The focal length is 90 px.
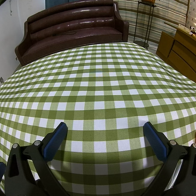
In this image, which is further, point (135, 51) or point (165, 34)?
point (165, 34)

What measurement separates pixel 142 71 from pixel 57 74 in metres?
0.246

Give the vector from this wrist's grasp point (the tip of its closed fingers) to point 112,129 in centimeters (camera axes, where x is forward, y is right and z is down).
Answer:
(1.7, 1.1, 1.5)

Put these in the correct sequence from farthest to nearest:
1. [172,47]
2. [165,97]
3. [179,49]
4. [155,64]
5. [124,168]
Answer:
1. [172,47]
2. [179,49]
3. [155,64]
4. [165,97]
5. [124,168]

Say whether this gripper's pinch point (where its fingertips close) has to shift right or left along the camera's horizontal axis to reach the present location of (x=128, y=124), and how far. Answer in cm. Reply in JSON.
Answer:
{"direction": "right", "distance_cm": 3.9}

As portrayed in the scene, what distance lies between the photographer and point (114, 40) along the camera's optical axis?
124.6cm

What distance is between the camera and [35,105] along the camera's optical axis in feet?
0.597

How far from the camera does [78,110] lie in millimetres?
169

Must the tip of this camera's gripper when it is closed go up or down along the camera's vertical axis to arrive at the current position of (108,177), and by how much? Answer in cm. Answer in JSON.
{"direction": "down", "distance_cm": 7.9}

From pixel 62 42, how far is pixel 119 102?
129.7 cm

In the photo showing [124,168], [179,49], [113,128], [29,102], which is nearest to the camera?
[124,168]

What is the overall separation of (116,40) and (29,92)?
1.442 meters

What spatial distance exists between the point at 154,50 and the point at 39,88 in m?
1.956

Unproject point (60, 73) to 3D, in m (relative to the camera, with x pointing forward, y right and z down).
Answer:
(0.249, -0.109, -0.070)

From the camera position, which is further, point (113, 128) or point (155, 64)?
point (155, 64)

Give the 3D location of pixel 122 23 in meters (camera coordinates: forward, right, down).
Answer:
(1.061, 0.351, -1.162)

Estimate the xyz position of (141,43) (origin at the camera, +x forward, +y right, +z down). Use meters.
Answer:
(1.338, 0.766, -0.986)

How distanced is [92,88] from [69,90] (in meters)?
0.052

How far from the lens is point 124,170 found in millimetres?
99

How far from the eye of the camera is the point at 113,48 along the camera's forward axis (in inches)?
13.18

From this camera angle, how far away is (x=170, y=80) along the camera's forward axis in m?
0.215

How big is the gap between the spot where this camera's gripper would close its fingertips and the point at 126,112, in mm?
52

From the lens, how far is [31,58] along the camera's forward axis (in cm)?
106.3

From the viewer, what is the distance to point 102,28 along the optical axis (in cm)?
126.7

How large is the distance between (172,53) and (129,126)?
5.046 feet

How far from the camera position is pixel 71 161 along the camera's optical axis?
0.102 m
